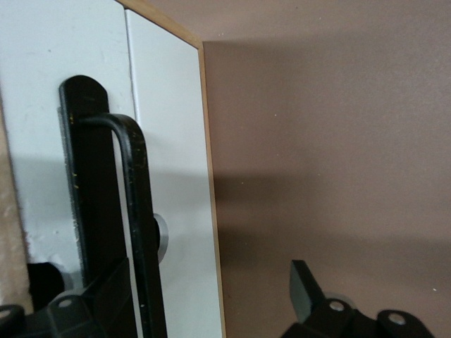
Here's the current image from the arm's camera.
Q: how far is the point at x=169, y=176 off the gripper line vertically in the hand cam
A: About 54 mm up.
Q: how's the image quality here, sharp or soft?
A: It's a bit soft and grainy, with fairly dim lighting.
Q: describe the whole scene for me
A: A white panel with a black lever-style handle on a long backplate fills the left side, edged by a thin tan strip. A plain brownish surface takes up the right side. Black gripper parts with round fasteners show along the bottom edge.
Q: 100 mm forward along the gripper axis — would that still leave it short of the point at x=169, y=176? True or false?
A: False
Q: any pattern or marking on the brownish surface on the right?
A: Mostly plain, with dark shadow bands and a few pale specks.
